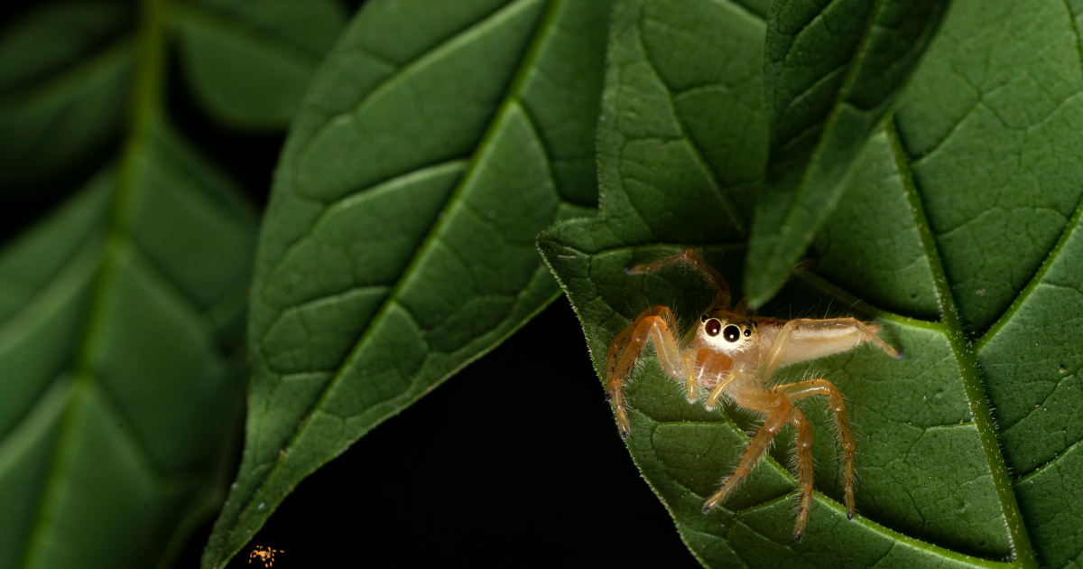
Query: Work out how far the jumping spider at (744,370) is from the point at (606,250). Give it in meters. A rough figure will do.
Result: 0.01
Query: Along the viewing direction, how far away is the point at (576,102), in meters? A rough figure will do.
Result: 0.05
Query: For this image, determine the depth of the jumping spider. Give it in meters. A rough figure will do.
Result: 0.05
